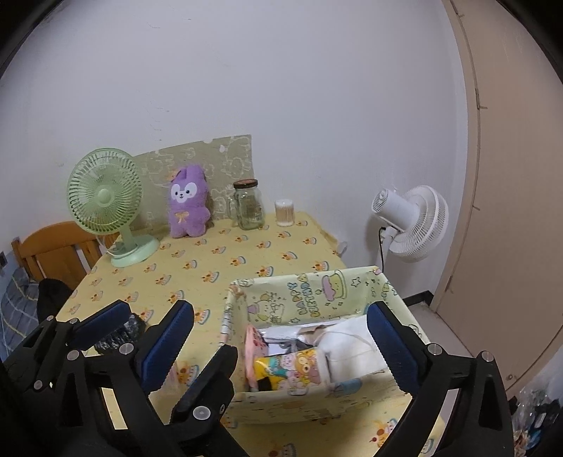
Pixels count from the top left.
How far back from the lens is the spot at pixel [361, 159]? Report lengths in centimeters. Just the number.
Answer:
71.1
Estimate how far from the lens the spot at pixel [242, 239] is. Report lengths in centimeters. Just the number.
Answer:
58.3
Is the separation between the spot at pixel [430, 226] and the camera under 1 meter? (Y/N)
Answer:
Y
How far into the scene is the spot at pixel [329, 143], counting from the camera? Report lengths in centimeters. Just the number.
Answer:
67.2
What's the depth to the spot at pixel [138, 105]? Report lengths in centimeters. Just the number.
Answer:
49.7
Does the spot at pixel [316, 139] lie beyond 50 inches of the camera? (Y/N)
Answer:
N
